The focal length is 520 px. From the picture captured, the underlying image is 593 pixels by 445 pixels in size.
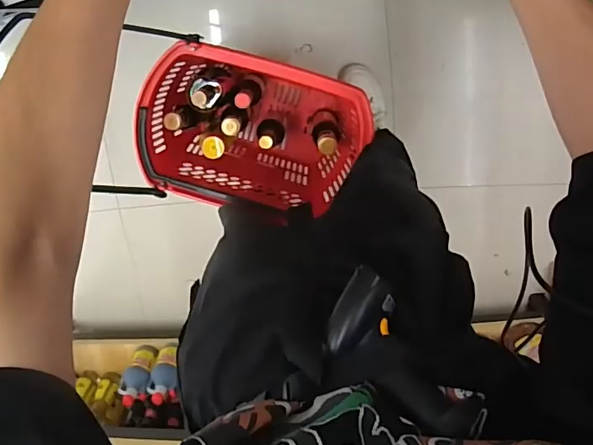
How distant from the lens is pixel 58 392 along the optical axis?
0.218 metres

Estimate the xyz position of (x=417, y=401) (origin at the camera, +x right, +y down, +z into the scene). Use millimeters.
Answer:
(97, 137, 378)

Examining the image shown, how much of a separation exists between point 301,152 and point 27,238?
105.2 cm

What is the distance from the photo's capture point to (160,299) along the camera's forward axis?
1530 millimetres

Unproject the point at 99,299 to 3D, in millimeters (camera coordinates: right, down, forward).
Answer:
(-622, 239, 1529)

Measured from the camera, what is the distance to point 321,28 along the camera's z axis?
1.220 metres

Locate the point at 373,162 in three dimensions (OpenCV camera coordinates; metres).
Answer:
(0.128, -0.100, 0.843)

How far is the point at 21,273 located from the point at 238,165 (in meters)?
0.951

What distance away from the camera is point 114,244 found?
143.5cm

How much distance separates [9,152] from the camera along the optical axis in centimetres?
23.1

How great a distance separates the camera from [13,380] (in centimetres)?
20.7

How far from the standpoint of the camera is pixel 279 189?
116.0 centimetres

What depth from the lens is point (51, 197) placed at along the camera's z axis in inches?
9.90

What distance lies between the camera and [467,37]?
126.4 centimetres
